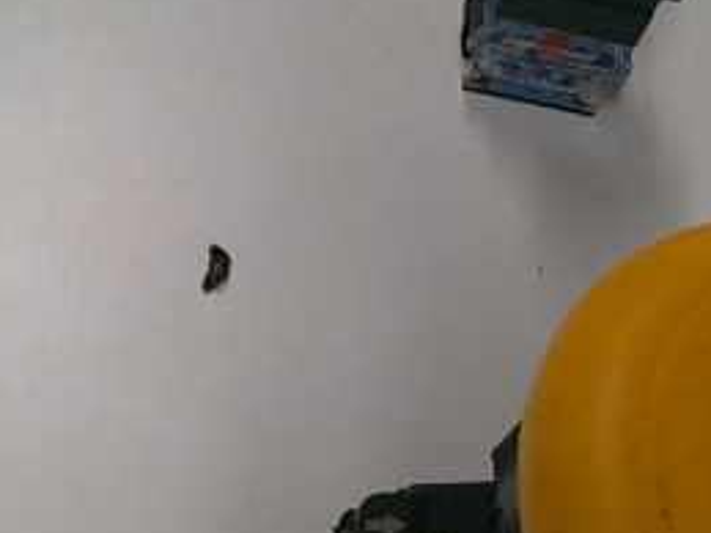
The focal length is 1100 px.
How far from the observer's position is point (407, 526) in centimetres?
9.1

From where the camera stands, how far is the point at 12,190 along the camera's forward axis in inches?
8.22

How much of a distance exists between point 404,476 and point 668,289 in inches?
5.43

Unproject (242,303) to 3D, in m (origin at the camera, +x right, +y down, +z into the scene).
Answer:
(-0.021, 0.007, 0.206)

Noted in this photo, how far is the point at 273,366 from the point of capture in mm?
201

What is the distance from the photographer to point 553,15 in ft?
0.719

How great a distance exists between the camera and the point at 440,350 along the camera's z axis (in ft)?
0.686

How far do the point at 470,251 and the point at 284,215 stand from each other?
0.124 ft

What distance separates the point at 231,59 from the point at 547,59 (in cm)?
6.6

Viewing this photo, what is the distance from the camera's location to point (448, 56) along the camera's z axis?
245mm

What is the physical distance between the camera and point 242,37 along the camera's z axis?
236 mm

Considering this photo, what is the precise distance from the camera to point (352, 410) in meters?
0.199

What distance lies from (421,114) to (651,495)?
0.186 meters

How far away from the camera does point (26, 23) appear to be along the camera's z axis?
228mm

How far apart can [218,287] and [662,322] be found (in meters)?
0.152

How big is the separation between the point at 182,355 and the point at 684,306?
14.6cm

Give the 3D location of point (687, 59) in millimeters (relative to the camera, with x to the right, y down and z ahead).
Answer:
(80, -50, 259)

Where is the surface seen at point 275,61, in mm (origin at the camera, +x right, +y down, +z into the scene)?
(-16, -42, 235)

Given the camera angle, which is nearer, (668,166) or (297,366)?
(297,366)
